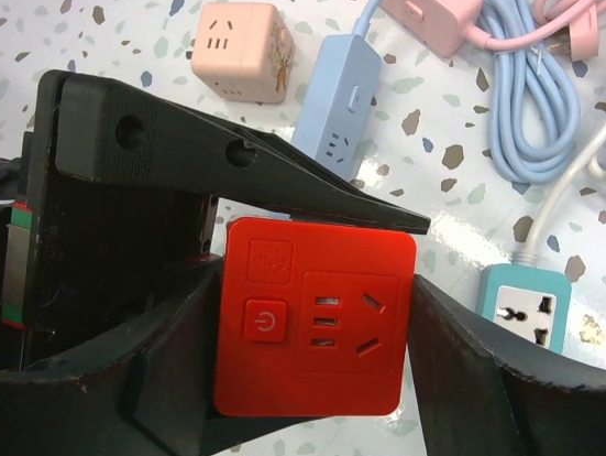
[request] Which of the two, the red cube socket located at column 316, row 319 or the blue power strip located at column 338, row 105, is further from the camera?
[reply] The blue power strip
[request] Camera distance of point column 51, row 47 (centimetres)? Roughly is fine.
[reply] 43 cm
[request] Compute the depth of the pink power strip located at column 429, row 0 in camera coordinates. (Unit: centimetres) Roughly is fine.
[reply] 29 cm
[request] How far away does the teal socket block located at column 525, row 308 sit from the point where this was shot (centimetres)? Roughly is fine.
[reply] 26 cm
[request] Let me know the depth of point column 403, row 243. (Unit: centimetres) Roughly is fine.
[reply] 13 cm
[request] In the actual world, the teal socket block located at column 525, row 308 is how far from the red cube socket located at column 316, row 319 (centimetres)? Roughly is fine.
[reply] 19 cm
[request] What's the camera's distance to the peach cube socket located at column 242, row 52 (centimetres)? Roughly is fine.
[reply] 31 cm
